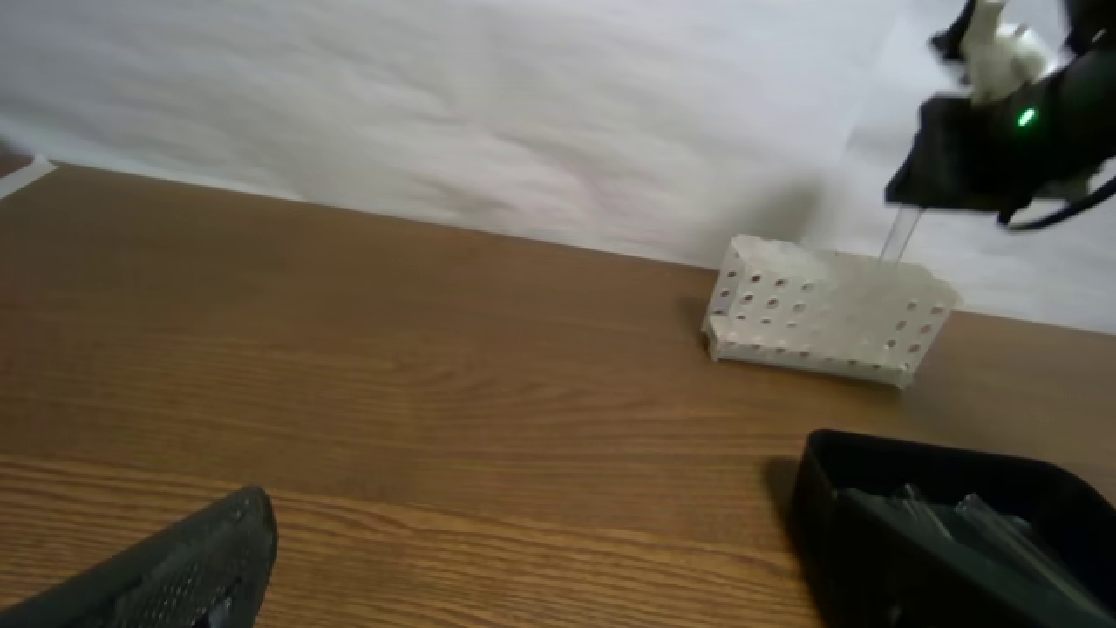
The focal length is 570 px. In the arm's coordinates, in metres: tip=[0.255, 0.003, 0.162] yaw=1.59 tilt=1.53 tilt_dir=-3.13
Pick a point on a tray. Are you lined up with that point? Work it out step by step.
Tray: pixel (820, 508)
Where the gripper would land if lowered straight down: below the image
Offset right in the image ≈ 0.169 m
Offset up in the image ≈ 0.167 m
Image right, in the arm's axes = (cos(yaw), sin(yaw)) = (cos(1.59), sin(1.59)) = (-0.019, 1.000)
Image up, in the arm's axes = (-sin(yaw), cos(yaw)) = (-1.000, -0.019)
Move = offset right * image right + offset up * image up = 0.169 * (-0.019, 1.000) + 0.167 * (-1.000, -0.019) = (-0.170, 0.166) m
Target = tip + move = (0.255, 0.003) + (-0.170, 0.166) = (0.085, 0.169) m
Distance to move = sqrt((-0.170)^2 + 0.166^2) = 0.238 m
Lined up (within 0.02 m)? 0.238 >= 0.02, so no
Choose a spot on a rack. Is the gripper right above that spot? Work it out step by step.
Rack: pixel (829, 311)
Where the gripper would land if lowered straight down: below the image
Offset right in the image ≈ 0.232 m
Offset up in the image ≈ 0.357 m
Image right, in the arm's axes = (cos(yaw), sin(yaw)) = (cos(1.59), sin(1.59)) = (-0.019, 1.000)
Image up, in the arm's axes = (-sin(yaw), cos(yaw)) = (-1.000, -0.019)
Move = offset right * image right + offset up * image up = 0.232 * (-0.019, 1.000) + 0.357 * (-1.000, -0.019) = (-0.361, 0.225) m
Target = tip + move = (0.255, 0.003) + (-0.361, 0.225) = (-0.106, 0.228) m
Distance to move = sqrt((-0.361)^2 + 0.225^2) = 0.425 m
Lined up (within 0.02 m)? 0.425 >= 0.02, so no
